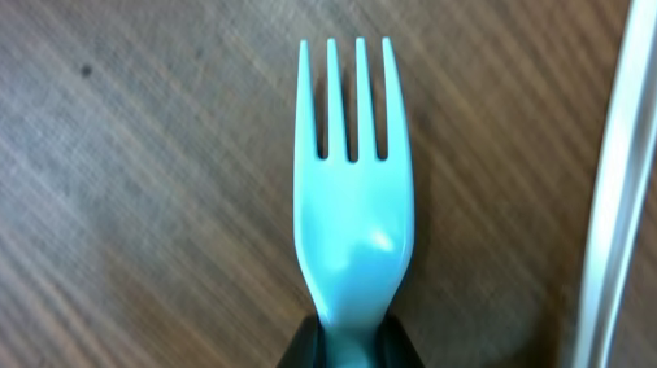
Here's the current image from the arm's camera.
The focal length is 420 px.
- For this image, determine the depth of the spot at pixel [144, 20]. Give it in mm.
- Approximately 92 millimeters.
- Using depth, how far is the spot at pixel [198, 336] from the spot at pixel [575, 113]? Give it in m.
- Approximately 0.100 meters.
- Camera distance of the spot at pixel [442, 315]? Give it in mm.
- Approximately 96 millimeters.
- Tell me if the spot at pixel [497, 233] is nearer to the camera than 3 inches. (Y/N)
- N.
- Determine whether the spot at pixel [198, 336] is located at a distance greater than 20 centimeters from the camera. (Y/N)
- N.
